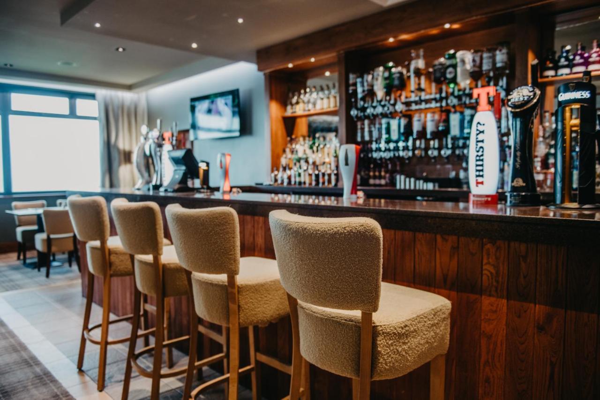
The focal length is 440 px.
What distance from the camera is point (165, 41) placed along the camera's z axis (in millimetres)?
4758

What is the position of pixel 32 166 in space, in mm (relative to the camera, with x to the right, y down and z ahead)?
(-4731, -597, 7855)

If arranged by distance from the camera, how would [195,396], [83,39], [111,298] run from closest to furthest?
[195,396], [111,298], [83,39]

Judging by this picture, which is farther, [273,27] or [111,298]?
[273,27]

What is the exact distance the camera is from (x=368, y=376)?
115cm

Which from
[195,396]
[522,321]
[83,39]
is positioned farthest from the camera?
[83,39]

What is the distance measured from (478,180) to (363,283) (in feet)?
3.02

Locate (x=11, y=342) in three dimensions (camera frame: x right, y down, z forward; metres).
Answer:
(-2.07, 1.02, 3.19)

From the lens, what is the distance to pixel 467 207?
5.48 ft

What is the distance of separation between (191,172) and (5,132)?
581 centimetres

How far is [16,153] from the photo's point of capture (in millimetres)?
7629

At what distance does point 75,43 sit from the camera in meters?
5.61

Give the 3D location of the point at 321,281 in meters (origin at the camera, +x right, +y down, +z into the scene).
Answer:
(0.06, 0.21, 1.16)

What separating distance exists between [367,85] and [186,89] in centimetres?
413

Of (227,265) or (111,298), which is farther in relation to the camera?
(111,298)

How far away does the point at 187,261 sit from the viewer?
66.9 inches

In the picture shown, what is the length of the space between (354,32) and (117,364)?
3498 millimetres

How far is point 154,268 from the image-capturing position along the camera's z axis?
2053 millimetres

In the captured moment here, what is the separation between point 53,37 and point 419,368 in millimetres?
5600

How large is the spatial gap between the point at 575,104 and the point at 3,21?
5.30 meters

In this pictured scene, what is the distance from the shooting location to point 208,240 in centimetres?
159

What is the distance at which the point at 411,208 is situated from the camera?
1.63 metres

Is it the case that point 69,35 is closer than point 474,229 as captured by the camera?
No
